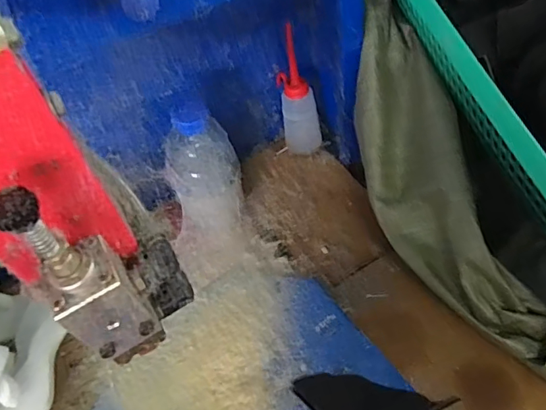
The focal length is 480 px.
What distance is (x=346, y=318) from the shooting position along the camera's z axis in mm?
530

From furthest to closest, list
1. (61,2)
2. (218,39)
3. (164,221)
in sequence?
(164,221) → (218,39) → (61,2)

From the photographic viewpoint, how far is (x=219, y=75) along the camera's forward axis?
0.600m

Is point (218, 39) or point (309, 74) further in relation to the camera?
point (309, 74)

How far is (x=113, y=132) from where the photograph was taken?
57.7 cm

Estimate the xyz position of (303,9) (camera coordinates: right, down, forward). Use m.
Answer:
(0.039, -0.244, 0.592)

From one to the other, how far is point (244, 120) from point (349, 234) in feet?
0.717

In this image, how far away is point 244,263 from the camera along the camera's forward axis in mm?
600

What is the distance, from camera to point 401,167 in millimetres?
526

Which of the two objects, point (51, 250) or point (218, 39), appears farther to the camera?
point (218, 39)

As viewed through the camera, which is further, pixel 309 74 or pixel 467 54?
pixel 309 74

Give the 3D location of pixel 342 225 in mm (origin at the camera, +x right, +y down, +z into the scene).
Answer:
(89, 26, 615)

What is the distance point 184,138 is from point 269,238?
172 mm

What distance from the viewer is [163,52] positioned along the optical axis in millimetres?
540

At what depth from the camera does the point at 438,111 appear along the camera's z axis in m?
0.511

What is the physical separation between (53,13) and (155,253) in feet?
0.704

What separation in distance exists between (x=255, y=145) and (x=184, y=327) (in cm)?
28.1

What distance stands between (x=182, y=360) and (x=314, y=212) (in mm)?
244

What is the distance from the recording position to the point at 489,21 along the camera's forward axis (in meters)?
0.503

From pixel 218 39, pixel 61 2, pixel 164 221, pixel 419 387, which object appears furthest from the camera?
pixel 164 221

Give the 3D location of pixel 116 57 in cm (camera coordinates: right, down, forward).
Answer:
(-16.6, -15.7, 51.3)

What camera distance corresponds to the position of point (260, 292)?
569 mm

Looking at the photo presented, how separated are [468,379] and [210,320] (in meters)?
0.280
